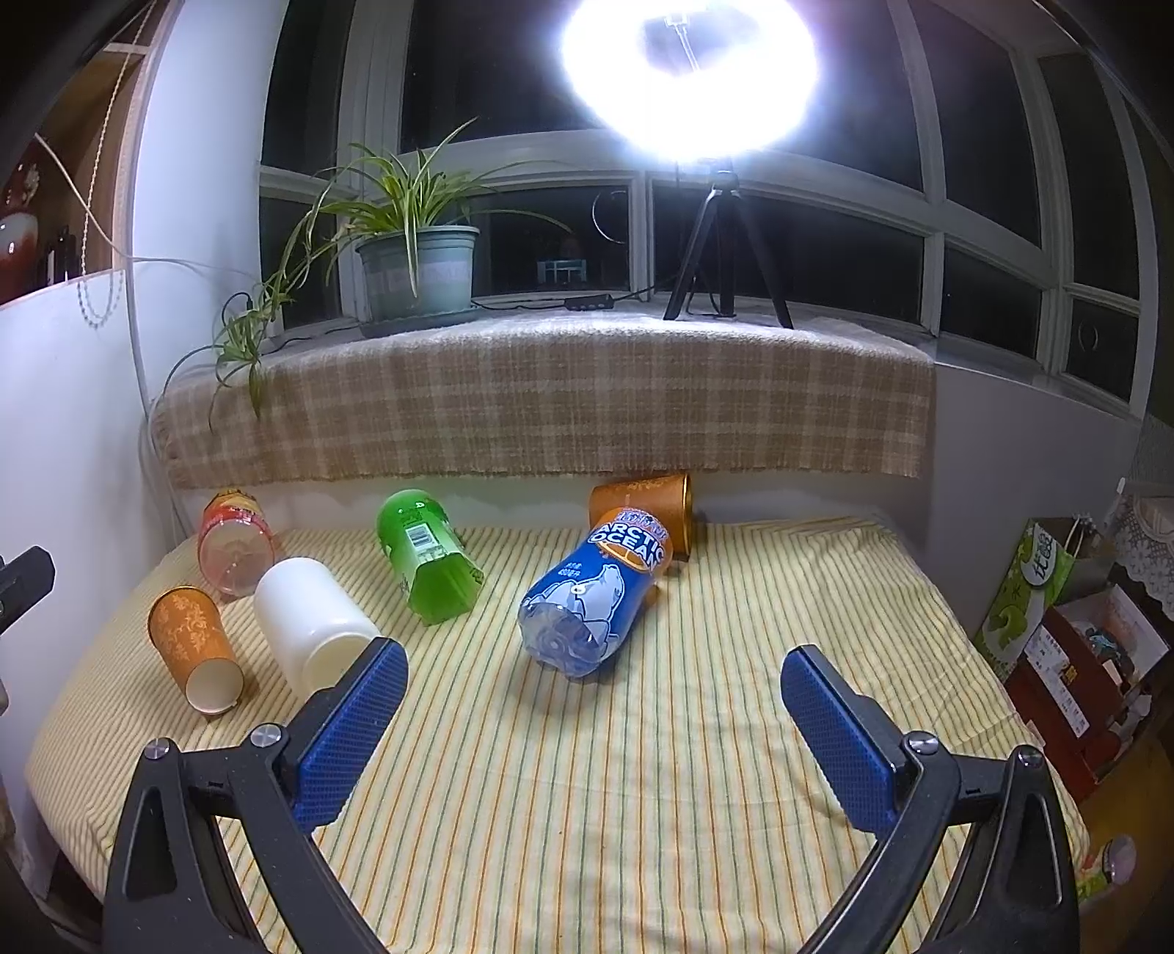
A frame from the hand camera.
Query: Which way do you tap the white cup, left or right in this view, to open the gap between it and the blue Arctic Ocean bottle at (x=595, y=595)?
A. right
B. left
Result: B.
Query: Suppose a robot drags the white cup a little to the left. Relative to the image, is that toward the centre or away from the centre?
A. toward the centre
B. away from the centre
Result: B.
